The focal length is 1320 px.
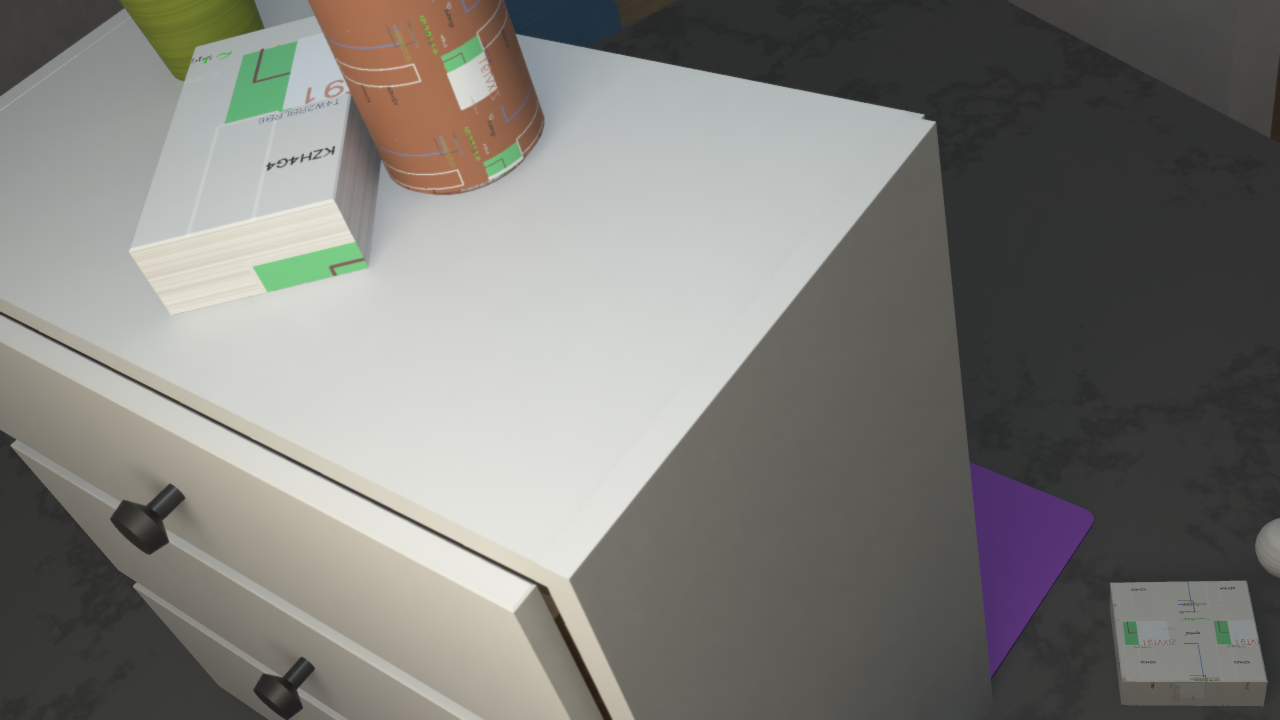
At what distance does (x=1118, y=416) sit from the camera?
0.967 metres

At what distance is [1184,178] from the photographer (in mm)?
1127

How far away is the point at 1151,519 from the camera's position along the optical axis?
90.0 cm

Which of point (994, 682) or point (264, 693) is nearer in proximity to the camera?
point (264, 693)

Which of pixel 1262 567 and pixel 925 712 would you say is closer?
pixel 925 712

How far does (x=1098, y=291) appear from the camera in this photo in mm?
1059

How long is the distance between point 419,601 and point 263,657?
329mm

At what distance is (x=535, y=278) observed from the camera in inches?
20.28

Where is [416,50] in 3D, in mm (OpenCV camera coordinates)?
(-87, -120, 512)

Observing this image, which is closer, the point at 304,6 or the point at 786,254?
the point at 786,254

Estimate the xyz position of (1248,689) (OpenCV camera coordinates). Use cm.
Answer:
(36.0, 19.5, 78.0)

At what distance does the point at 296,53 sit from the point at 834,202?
0.889 ft

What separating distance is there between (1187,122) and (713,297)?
85.4cm

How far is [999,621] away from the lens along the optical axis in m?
0.870

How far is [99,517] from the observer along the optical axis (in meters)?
0.771

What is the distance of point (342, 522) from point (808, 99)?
0.848 feet

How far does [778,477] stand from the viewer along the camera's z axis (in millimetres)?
502

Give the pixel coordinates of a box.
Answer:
(259, 174)
